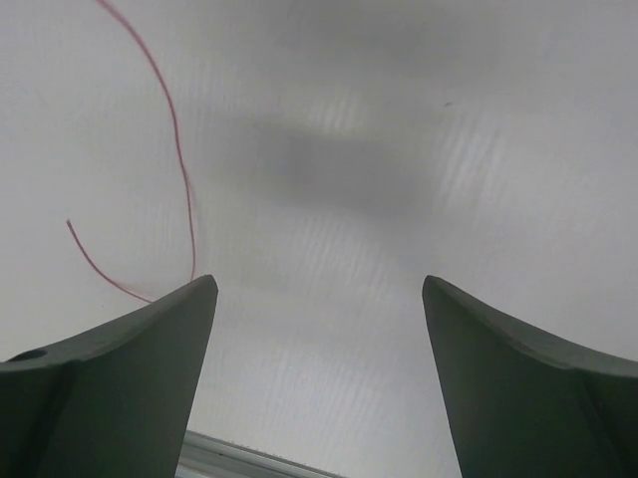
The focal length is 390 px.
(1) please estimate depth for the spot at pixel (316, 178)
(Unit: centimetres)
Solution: 21.5 centimetres
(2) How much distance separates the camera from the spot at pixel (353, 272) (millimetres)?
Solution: 229 millimetres
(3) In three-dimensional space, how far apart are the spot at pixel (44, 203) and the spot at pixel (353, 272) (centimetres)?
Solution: 20.0 centimetres
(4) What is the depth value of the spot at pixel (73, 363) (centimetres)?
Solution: 6.7 centimetres
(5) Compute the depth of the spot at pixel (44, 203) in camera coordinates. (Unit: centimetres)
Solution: 24.5 centimetres
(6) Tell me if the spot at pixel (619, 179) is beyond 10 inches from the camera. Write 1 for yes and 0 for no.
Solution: 0
